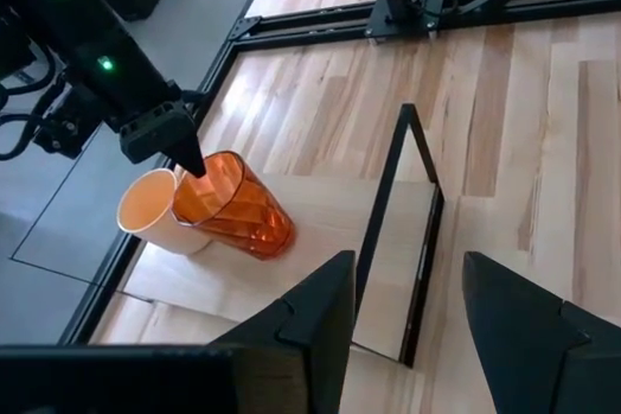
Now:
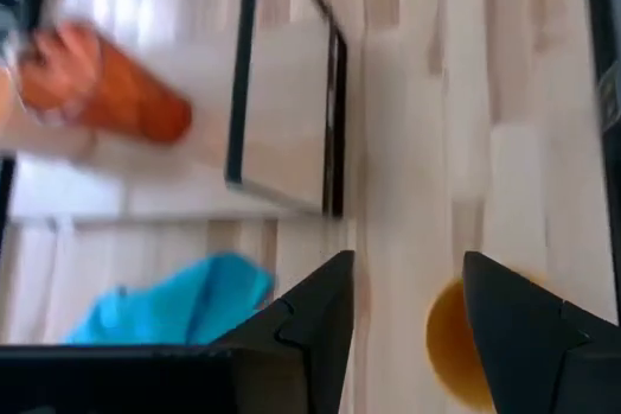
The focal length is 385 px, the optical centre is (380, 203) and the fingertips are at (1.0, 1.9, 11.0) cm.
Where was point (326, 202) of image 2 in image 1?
[401, 353]
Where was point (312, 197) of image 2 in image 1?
[389, 346]
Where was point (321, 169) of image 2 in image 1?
[403, 320]
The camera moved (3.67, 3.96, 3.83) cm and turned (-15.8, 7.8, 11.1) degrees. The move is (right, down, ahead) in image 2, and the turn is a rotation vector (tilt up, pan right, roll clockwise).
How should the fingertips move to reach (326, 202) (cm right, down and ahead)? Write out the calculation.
Match in image 1: (401, 353)
Lens distortion: small
Corrected for the turn = (401, 353) rotated by (15.8, -7.8, -11.1) degrees = (366, 239)
Disparity in x = 366 - 326 = 40 px
Pixels from centre = 366 - 380 = -14 px
Depth = (focal length * move right - pixels from centre * move ahead) / disparity = (385 * 3.67 - (-14) * 3.83) / 40 = (1412.95 - (-53.62)) / 40 = 1466.57 / 40 = 36.7 cm
Right of the camera = (x - centre x) * depth / focal length = (326 - 380) * 36.7 / 385 = -5.1 cm
Down from the camera = (y - centre y) * depth / focal length = (202 - 203) * 36.7 / 385 = -0.1 cm
From the fingertips = (right, down, depth) - fingertips = (-5.1, -0.1, 36.7) - (1.0, 1.9, 11.0) = (-6.1, -2.0, 25.7) cm
Between the fingers? no
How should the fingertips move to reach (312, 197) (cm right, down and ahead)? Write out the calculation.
Match in image 1: (389, 346)
Lens distortion: small
Corrected for the turn = (389, 346) rotated by (15.8, -7.8, -11.1) degrees = (353, 235)
Disparity in x = 353 - 312 = 41 px
Pixels from centre = 353 - 380 = -27 px
Depth = (focal length * move right - pixels from centre * move ahead) / disparity = (385 * 3.67 - (-27) * 3.83) / 41 = (1412.95 - (-103.41)) / 41 = 1516.36 / 41 = 37.0 cm
Right of the camera = (x - centre x) * depth / focal length = (312 - 380) * 37.0 / 385 = -6.5 cm
Down from the camera = (y - centre y) * depth / focal length = (197 - 203) * 37.0 / 385 = -0.6 cm
From the fingertips = (right, down, depth) - fingertips = (-6.5, -0.6, 37.0) - (1.0, 1.9, 11.0) = (-7.5, -2.5, 26.0) cm
Between the fingers? no
